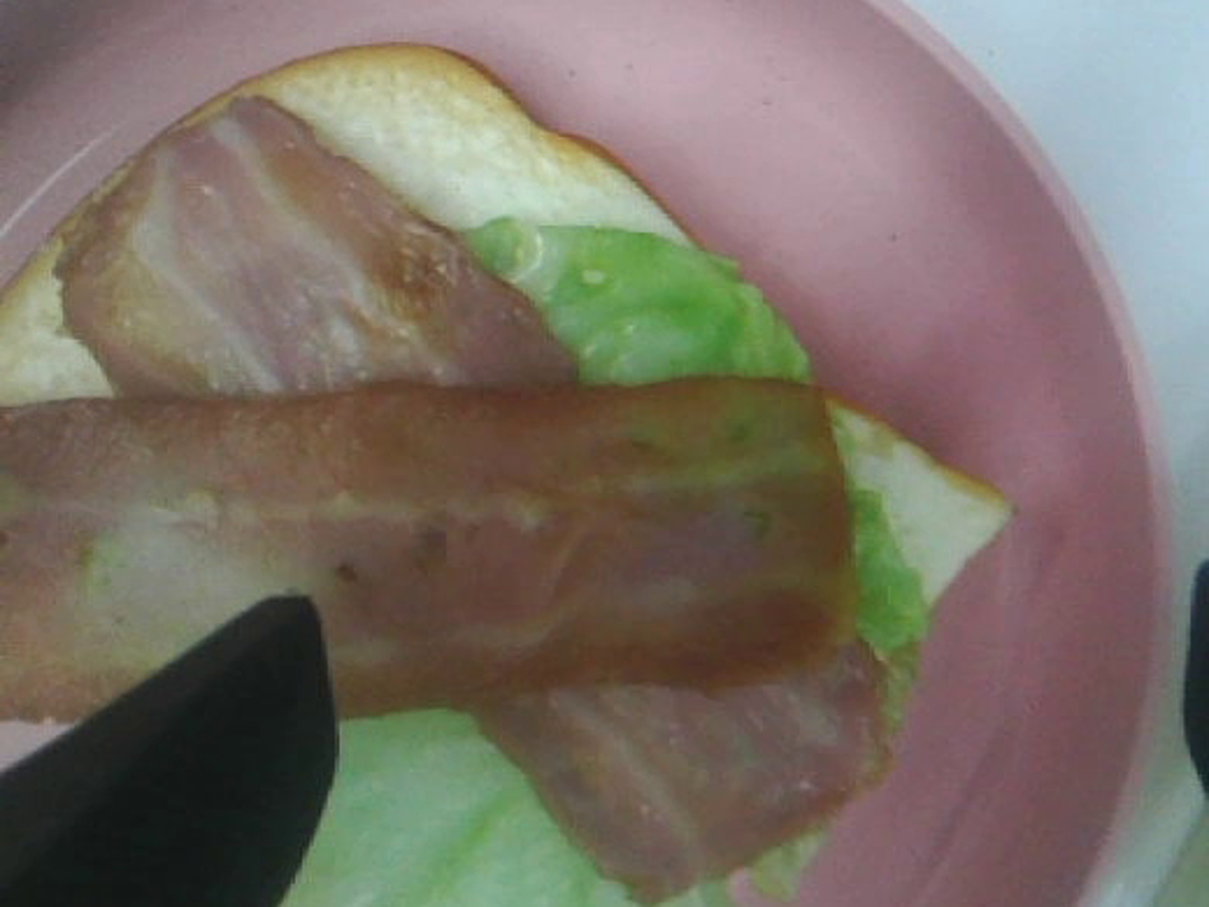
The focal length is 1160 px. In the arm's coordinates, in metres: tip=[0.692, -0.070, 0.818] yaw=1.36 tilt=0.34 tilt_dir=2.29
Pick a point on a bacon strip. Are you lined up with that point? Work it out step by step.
Bacon strip: pixel (489, 540)
Spot straight below the gripper: (668, 542)
Gap right in the image ~ -0.025 m
Gap up in the image ~ 0.003 m
Image right, in the arm's axes = (cos(yaw), sin(yaw)) = (cos(1.36), sin(1.36)) = (0.209, 0.978)
Image up, in the arm's axes = (-sin(yaw), cos(yaw)) = (-0.978, 0.209)
Move = gap right * image right + gap up * image up = -0.025 * (0.209, 0.978) + 0.003 * (-0.978, 0.209) = (-0.008, -0.024) m
Goal = tip + move = (0.692, -0.070) + (-0.008, -0.024) = (0.684, -0.094) m
Distance to move = sqrt((-0.008)**2 + (-0.024)**2) = 0.025 m
Lined up (within 0.02 m)? 0.025 >= 0.02, so no
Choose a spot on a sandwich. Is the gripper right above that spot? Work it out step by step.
Sandwich: pixel (359, 289)
Spot straight below the gripper: (668, 542)
Gap right in the image ~ -0.041 m
Gap up in the image ~ 0.036 m
Image right, in the arm's axes = (cos(yaw), sin(yaw)) = (cos(1.36), sin(1.36)) = (0.209, 0.978)
Image up, in the arm's axes = (-sin(yaw), cos(yaw)) = (-0.978, 0.209)
Move = gap right * image right + gap up * image up = -0.041 * (0.209, 0.978) + 0.036 * (-0.978, 0.209) = (-0.044, -0.033) m
Goal = tip + move = (0.692, -0.070) + (-0.044, -0.033) = (0.648, -0.103) m
Distance to move = sqrt((-0.044)**2 + (-0.033)**2) = 0.055 m
Lined up (within 0.02 m)? 0.055 >= 0.02, so no
